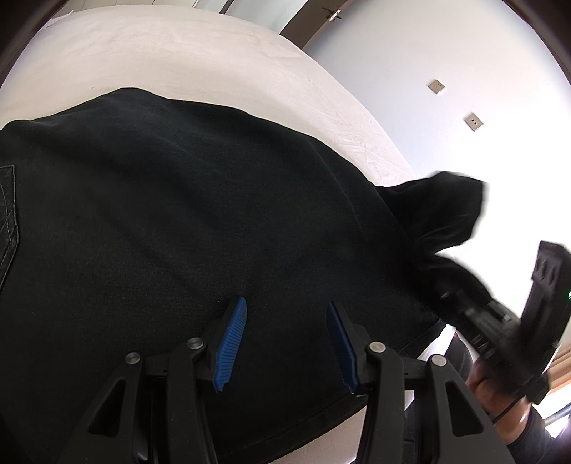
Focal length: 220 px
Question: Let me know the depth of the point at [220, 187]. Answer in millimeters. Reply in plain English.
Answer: The depth of the point at [220, 187] is 138 mm.

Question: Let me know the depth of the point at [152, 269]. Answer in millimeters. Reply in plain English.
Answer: The depth of the point at [152, 269] is 100 mm.

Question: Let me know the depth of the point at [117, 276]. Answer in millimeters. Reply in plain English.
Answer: The depth of the point at [117, 276] is 89 mm.

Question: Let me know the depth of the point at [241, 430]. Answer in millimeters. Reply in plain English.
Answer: The depth of the point at [241, 430] is 85 mm.

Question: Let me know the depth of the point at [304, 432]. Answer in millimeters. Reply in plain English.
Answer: The depth of the point at [304, 432] is 91 mm.

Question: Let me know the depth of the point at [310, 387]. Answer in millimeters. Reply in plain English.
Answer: The depth of the point at [310, 387] is 109 mm.

